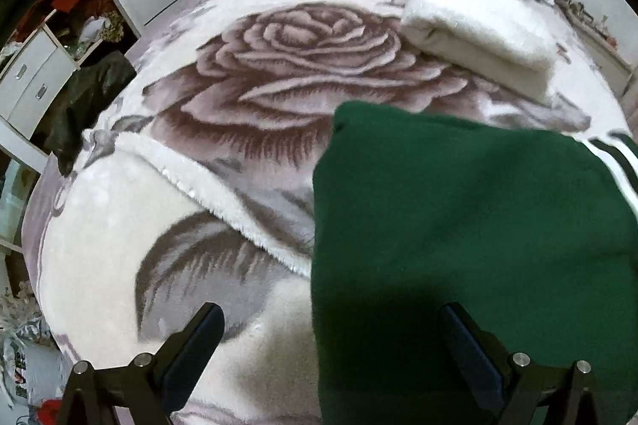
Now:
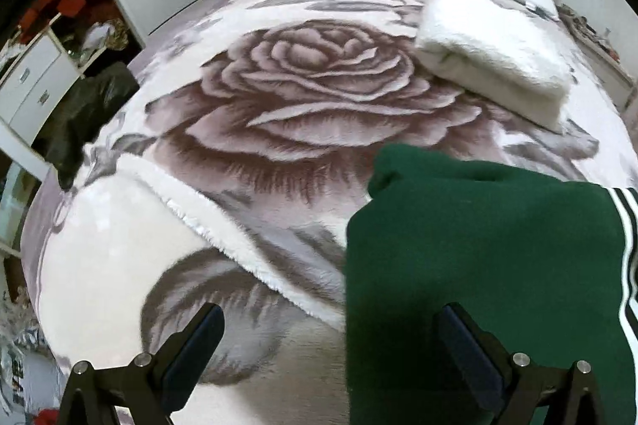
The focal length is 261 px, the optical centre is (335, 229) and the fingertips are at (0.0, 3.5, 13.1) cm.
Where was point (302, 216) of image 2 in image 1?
[289, 178]
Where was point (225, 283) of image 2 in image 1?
[214, 244]
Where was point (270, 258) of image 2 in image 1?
[256, 216]
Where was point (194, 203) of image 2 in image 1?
[187, 170]
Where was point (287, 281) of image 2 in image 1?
[271, 238]
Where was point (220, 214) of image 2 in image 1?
[211, 178]
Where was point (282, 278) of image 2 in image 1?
[267, 234]
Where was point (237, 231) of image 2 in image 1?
[227, 193]
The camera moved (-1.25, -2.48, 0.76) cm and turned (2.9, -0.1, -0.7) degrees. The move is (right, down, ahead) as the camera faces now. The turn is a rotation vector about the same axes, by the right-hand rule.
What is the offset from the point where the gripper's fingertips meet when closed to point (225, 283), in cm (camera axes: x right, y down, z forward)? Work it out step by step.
In image 1: (214, 244)
Lens distortion: too large to triangulate
Depth ≈ 21.4 cm
Right of the camera ≈ -9.8 cm
Down from the camera ≈ 4.8 cm
Offset = (right, down, depth) − fingertips = (-9.8, 4.8, 21.4) − (0.0, 3.5, 13.1) = (-9.8, 1.3, 8.3) cm
If I closed now, would that point be between the fingertips? no
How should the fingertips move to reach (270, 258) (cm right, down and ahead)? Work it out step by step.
In image 1: (256, 216)
Lens distortion: small
With the camera's turn undone = (256, 216) rotated by (-2.9, 0.1, 0.7) degrees = (257, 228)
Disparity in y = 228 − 258 = -30 px
Pixels from centre = 228 − 229 = -1 px
Depth = (focal length × move down − pixels from centre × move ahead) / disparity = (261 × (-2.48) − (-1) × 0.76) / (-30) = (-647.28 − (-0.76)) / (-30) = -646.52 / (-30) = 21.6 cm
Right of the camera = (x − centre x) × depth / focal length = (270 − 335) × 21.6 / 261 = -5.4 cm
Down from the camera = (y − centre y) × depth / focal length = (258 − 229) × 21.6 / 261 = 2.4 cm
Offset = (right, down, depth) − fingertips = (-5.4, 2.4, 21.6) − (0.0, 3.5, 13.1) = (-5.4, -1.1, 8.5) cm
If I closed now, would that point be between the fingertips? no
